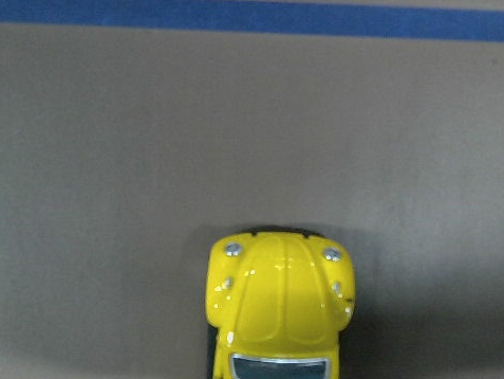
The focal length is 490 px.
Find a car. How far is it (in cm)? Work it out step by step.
Pixel: (280, 284)
Edge pixels: (213, 358), (338, 358)
Apparent span = 338 - 213 = 125 px
Actual span ≈ 3.9 cm
Depth = focal length * actual span / apparent span = 490 * 3.9 / 125 = 15.3 cm
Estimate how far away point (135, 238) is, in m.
0.173
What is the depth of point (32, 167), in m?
0.168
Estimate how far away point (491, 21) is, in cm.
16.6
